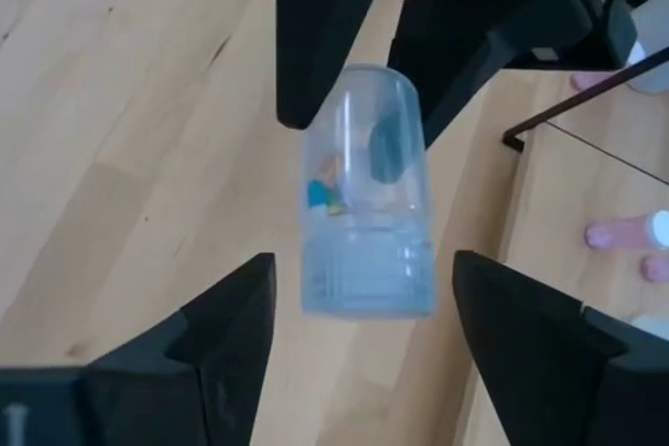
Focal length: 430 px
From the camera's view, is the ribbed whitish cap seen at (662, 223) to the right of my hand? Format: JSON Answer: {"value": true}
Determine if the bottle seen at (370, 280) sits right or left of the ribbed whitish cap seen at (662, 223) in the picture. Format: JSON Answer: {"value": "left"}
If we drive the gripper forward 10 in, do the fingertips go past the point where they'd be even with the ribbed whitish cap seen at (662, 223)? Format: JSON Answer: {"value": true}
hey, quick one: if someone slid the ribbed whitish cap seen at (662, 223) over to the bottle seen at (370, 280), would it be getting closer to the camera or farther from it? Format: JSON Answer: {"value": "closer"}
